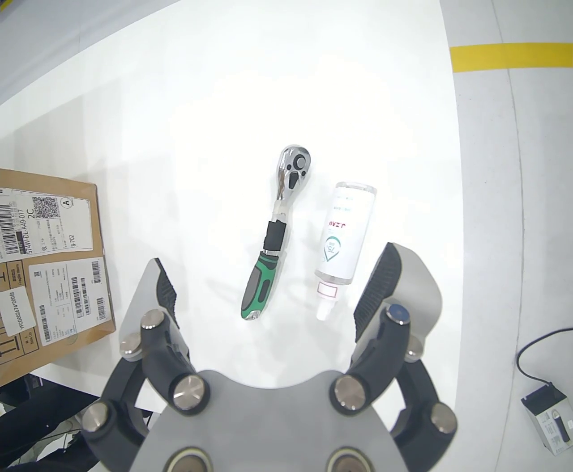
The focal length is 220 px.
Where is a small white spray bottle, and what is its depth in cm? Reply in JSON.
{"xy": [344, 233], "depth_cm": 20.5}
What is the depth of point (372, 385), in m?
0.064
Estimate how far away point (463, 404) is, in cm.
69.6
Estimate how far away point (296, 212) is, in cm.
24.8
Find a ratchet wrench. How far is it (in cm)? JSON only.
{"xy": [278, 233], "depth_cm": 23.6}
